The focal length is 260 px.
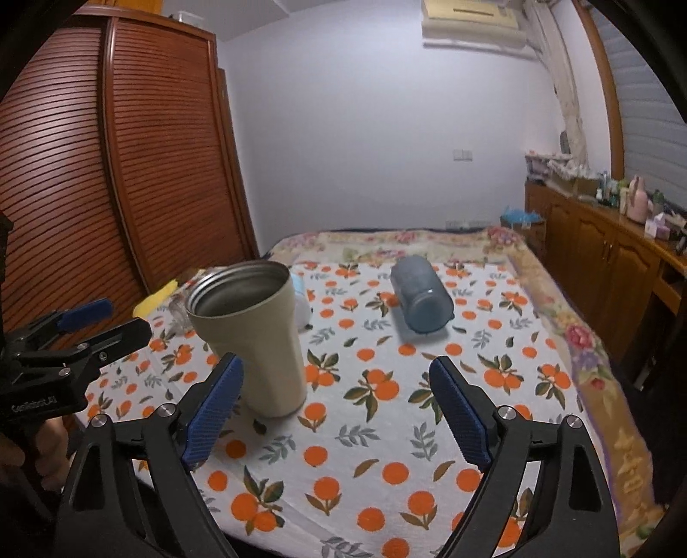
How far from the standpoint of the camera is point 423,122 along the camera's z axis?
172.1 cm

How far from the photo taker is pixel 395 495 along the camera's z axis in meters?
0.15

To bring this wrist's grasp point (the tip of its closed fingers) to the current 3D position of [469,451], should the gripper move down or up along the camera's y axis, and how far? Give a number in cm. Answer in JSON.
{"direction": "down", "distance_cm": 1.9}

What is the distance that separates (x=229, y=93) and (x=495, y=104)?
234.4 cm

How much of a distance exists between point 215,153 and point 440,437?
4.660ft

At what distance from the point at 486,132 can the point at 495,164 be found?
0.909 ft

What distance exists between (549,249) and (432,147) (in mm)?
1192

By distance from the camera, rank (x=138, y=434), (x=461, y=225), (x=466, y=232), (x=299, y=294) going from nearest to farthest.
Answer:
(x=138, y=434)
(x=299, y=294)
(x=466, y=232)
(x=461, y=225)

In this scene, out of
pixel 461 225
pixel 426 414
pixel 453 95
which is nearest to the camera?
pixel 426 414

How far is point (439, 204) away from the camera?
2.02 metres

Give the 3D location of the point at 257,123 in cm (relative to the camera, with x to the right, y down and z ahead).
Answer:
(-70.3, -144.4, 198.2)

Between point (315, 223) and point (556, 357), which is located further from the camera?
point (315, 223)

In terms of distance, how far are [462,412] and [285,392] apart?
172 mm

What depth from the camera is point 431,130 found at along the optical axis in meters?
1.74

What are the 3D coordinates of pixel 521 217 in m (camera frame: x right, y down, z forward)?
(1.354, -0.489, 1.539)

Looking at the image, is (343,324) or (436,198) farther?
(436,198)

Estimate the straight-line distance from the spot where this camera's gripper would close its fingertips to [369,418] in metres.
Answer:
0.13

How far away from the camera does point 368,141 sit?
1904 millimetres

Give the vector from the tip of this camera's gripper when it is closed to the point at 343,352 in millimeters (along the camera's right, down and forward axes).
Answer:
(8, 43, 177)

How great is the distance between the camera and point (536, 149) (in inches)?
60.36

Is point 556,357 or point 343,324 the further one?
point 343,324

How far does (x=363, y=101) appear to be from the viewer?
174.1cm

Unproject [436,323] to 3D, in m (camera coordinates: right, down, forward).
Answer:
(0.121, 0.047, 0.302)

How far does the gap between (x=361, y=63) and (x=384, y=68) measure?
0.614ft

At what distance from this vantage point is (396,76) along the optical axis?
5.146 feet

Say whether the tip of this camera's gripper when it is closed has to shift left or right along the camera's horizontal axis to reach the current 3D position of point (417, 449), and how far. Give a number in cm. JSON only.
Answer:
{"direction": "right", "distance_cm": 6.7}

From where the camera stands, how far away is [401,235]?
1.42 m
